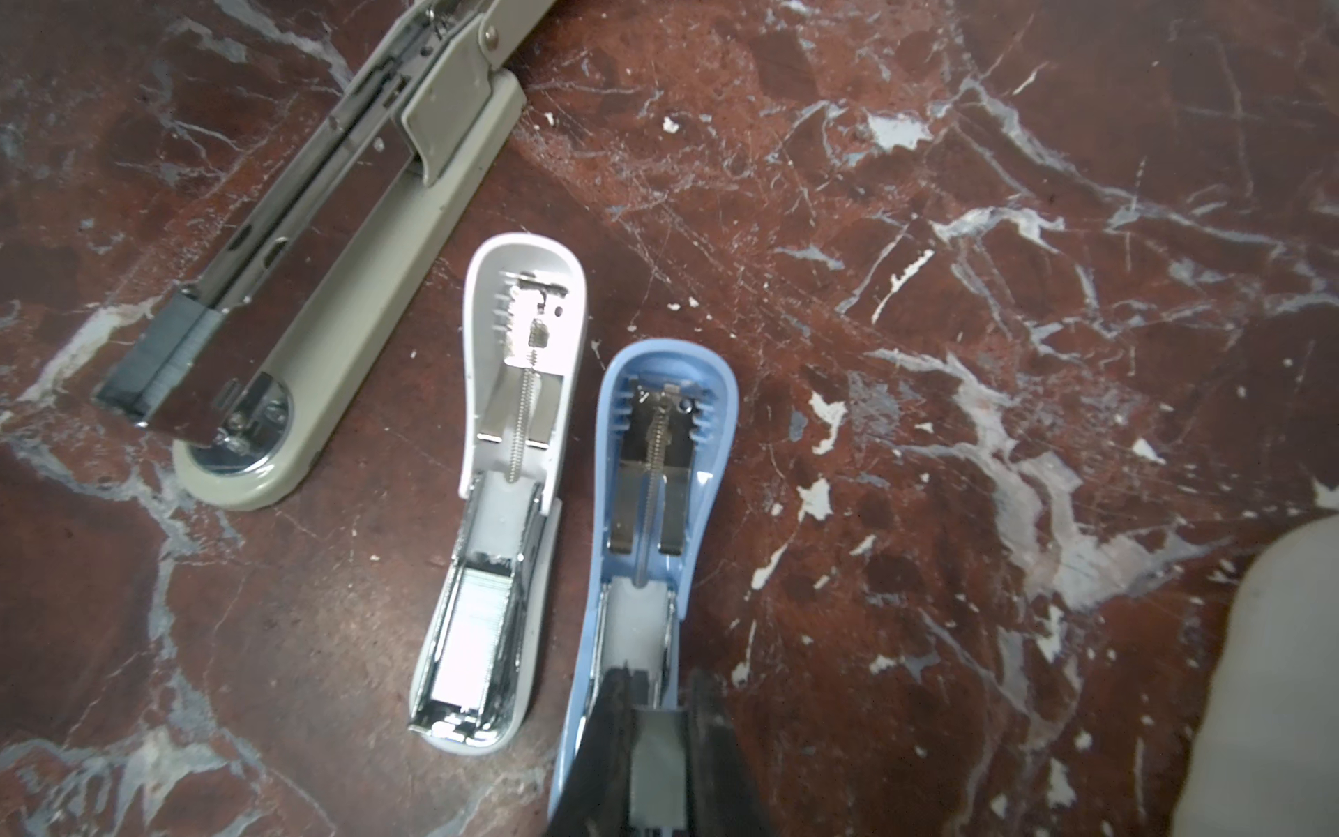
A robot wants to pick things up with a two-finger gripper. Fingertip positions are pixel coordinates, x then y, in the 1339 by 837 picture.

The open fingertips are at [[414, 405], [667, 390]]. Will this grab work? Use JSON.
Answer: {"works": true}

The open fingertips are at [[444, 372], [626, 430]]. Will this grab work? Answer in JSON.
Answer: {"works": false, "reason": "blocked"}

